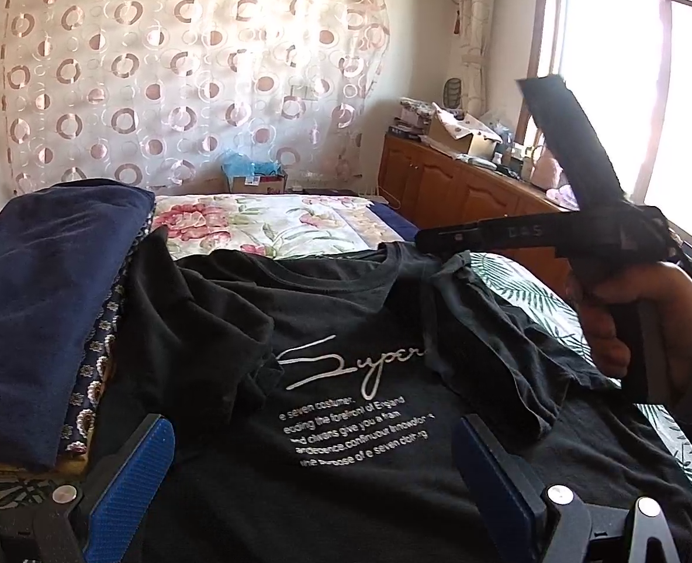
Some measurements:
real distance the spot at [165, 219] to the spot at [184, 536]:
1.109 m
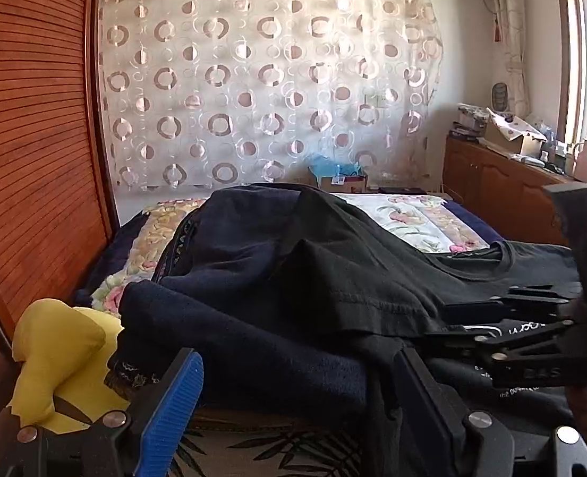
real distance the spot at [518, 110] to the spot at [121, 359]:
2.255 m
